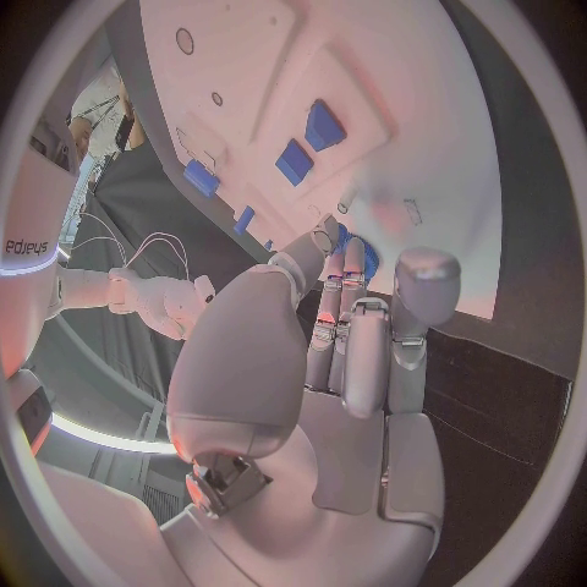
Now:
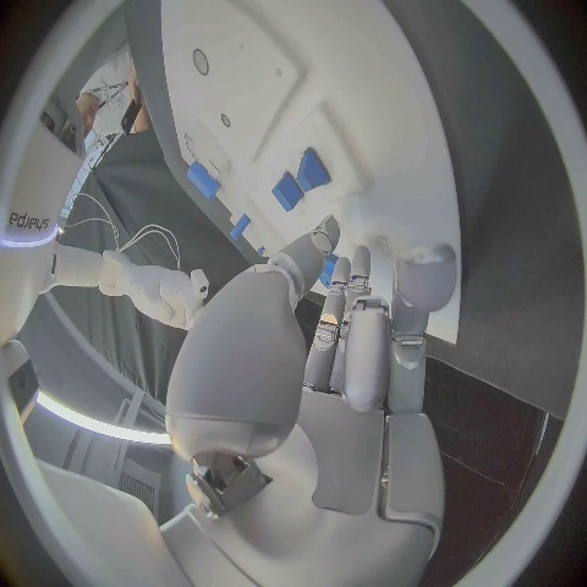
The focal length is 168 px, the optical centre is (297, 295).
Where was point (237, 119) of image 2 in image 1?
[230, 92]
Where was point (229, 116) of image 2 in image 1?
[220, 93]
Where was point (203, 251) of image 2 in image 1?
[210, 255]
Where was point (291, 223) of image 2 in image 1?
[298, 205]
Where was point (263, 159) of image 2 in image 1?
[262, 133]
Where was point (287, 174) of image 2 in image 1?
[293, 141]
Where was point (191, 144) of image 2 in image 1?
[184, 139]
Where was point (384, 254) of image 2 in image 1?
[412, 222]
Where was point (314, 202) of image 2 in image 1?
[326, 170]
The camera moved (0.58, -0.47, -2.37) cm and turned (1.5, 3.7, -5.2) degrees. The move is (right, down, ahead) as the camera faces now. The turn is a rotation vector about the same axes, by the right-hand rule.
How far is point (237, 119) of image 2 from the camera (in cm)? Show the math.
Same point in image 1: (230, 92)
Lens distortion: too large to triangulate
Depth by eye ≈ 10.9 cm
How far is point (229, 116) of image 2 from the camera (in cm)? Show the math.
Same point in image 1: (220, 93)
Lens distortion: too large to triangulate
Depth by eye ≈ 11.1 cm
